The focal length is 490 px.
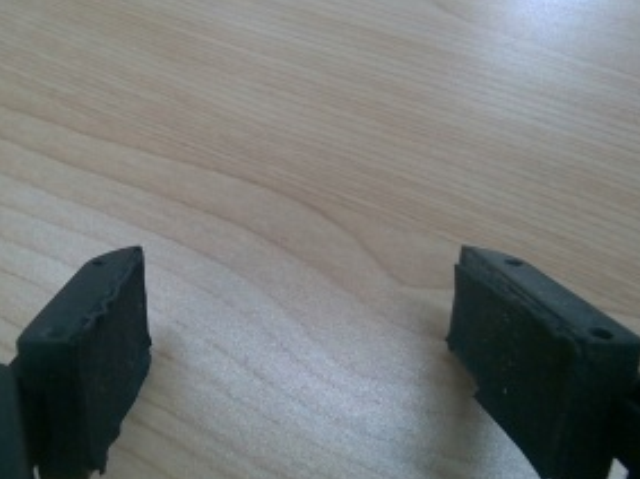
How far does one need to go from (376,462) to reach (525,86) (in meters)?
0.120

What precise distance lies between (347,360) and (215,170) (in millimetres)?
62

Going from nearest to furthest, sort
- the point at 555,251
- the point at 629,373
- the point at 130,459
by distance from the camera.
the point at 629,373 → the point at 130,459 → the point at 555,251

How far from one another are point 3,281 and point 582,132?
0.161 m

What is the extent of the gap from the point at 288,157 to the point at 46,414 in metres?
0.096

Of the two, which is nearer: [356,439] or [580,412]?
[580,412]

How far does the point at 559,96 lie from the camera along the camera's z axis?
0.158m

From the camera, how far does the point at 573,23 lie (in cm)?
17.7

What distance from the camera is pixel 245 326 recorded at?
0.362 feet

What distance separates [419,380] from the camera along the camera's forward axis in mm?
107

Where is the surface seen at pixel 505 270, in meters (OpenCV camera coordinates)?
(0.031, 0.005, 0.087)

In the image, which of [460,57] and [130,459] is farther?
[460,57]

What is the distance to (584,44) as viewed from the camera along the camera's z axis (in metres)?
0.172

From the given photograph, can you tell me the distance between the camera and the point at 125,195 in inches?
5.00

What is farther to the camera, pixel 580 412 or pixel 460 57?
pixel 460 57

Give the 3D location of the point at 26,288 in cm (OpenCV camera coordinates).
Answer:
(-7.1, 1.2, 11.0)

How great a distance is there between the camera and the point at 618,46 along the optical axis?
17.2 cm

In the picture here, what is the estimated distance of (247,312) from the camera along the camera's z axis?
0.112 meters

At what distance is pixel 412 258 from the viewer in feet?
0.405

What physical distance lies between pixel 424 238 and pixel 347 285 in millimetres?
24

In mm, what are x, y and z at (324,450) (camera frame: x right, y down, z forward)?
(1, 42, 98)

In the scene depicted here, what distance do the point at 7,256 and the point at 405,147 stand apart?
110 millimetres

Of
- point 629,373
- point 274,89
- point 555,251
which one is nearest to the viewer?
point 629,373
